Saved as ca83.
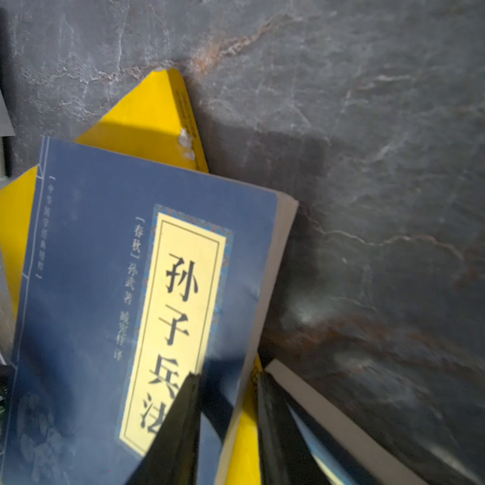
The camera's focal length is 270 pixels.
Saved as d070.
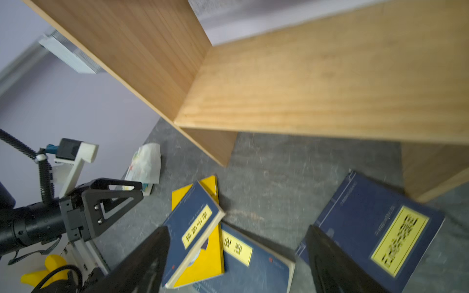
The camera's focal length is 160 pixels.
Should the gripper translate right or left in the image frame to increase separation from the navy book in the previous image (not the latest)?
Right.

